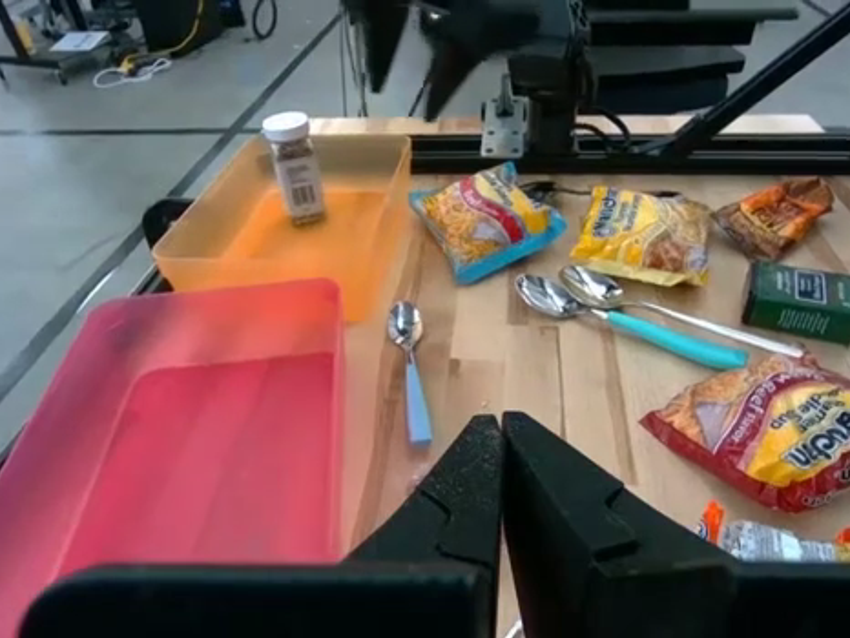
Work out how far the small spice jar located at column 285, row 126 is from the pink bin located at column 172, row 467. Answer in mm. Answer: 347 millimetres.
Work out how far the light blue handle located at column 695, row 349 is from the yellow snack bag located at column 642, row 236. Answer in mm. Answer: 128 millimetres.
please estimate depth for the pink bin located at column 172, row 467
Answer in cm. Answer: 40.6 centimetres.
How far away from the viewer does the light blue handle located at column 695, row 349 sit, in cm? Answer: 44.9 centimetres.
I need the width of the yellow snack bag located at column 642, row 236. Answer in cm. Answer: 10.8 centimetres.
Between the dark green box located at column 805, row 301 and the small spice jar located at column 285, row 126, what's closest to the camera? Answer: The dark green box.
